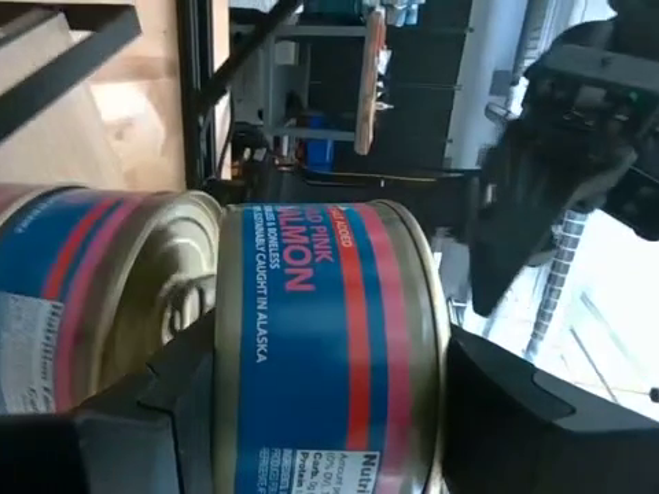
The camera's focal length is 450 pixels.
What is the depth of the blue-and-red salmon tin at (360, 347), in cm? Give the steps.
True span ≈ 4.3 cm
Opposite edges: (216, 347), (446, 347)
Span in the image = 446 − 216 = 230 px
Depth = focal length × true span / span in the image = 450 × 4.3 / 230 = 8.4 cm
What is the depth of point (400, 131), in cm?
413.3
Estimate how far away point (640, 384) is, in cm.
346.2
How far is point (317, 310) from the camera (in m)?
0.083
